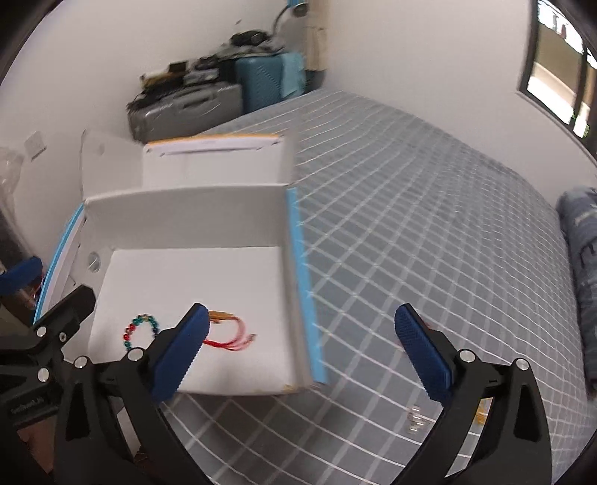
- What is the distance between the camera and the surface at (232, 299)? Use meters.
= 0.300
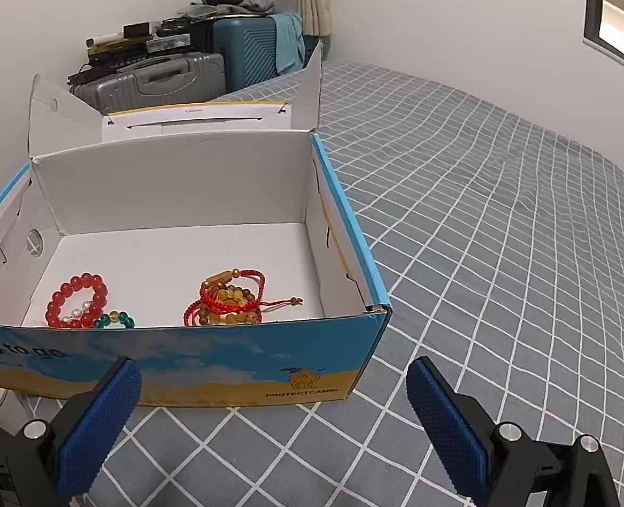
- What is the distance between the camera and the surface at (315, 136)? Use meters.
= 0.317
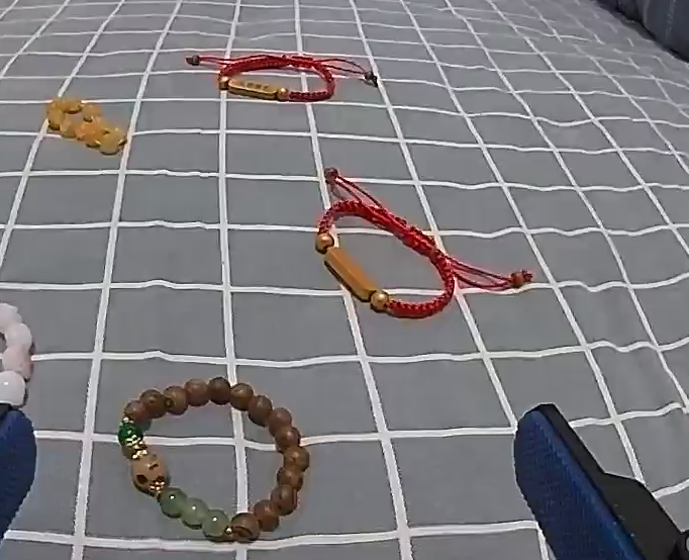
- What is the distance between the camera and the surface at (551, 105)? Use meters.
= 0.403
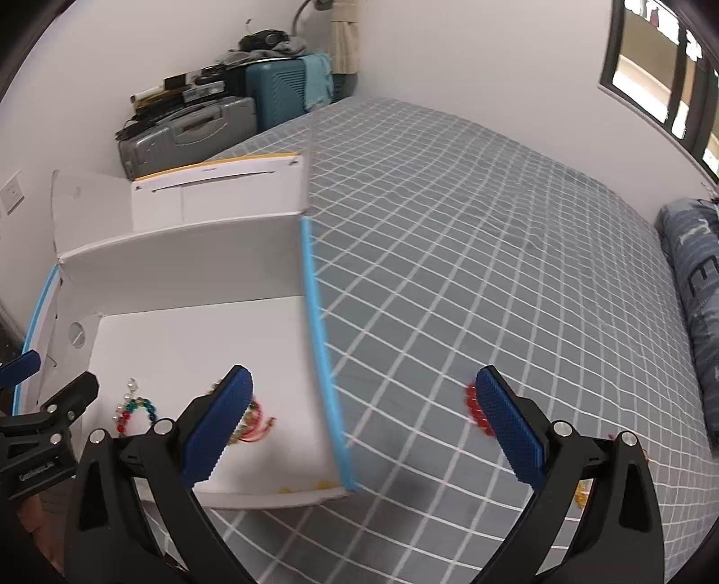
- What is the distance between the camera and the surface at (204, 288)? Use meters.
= 0.283
